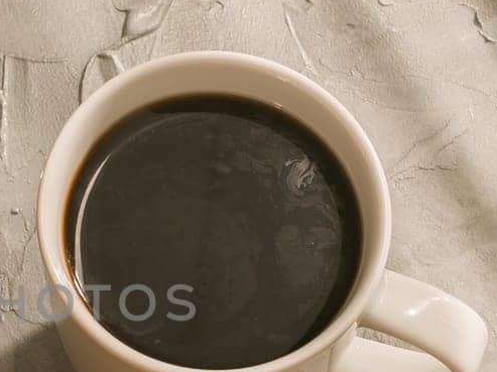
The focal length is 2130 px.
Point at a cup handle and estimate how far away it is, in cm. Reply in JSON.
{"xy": [427, 353], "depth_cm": 44.3}
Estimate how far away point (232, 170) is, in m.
0.45
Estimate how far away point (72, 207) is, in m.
0.45
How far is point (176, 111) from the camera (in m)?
0.46
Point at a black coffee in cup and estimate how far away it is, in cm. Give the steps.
Location: (212, 232)
Edges: (67, 213), (360, 251)
Span in the image = sqrt((360 - 67)**2 + (251 - 213)**2) = 295 px
True span ~ 6.2 cm
Distance from the camera = focal length * true span / span in the image = 2130 * 6.2 / 295 = 44.8 cm
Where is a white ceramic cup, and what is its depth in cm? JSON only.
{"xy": [319, 358], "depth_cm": 43.1}
